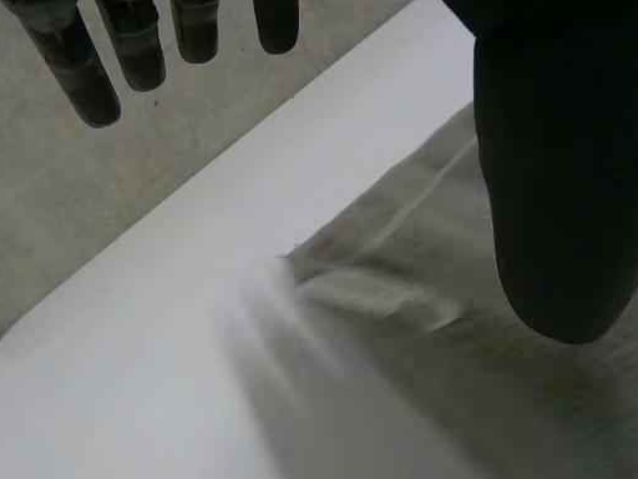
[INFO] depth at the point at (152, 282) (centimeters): 45.1
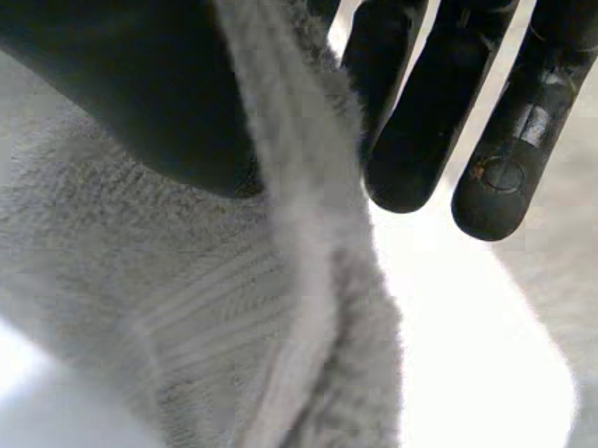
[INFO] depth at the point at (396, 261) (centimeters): 61.6
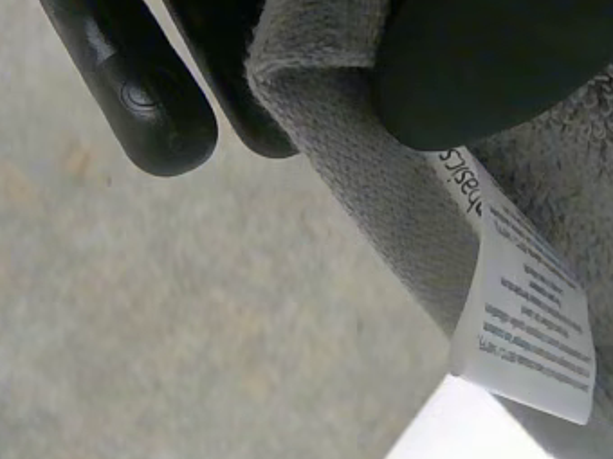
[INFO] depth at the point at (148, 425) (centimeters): 68.4
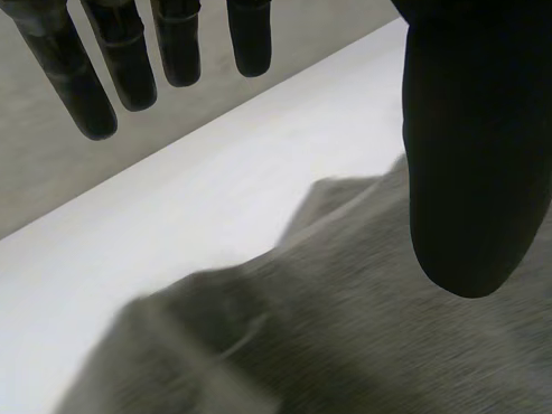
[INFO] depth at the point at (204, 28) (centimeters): 67.3
